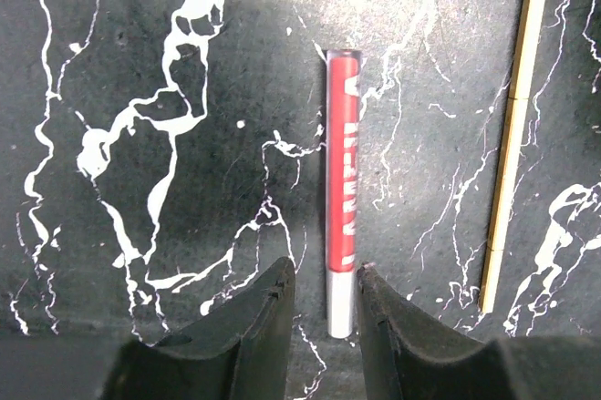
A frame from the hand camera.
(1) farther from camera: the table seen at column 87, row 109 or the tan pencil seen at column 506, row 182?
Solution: The tan pencil
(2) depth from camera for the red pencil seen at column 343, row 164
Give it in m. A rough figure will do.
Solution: 0.16 m
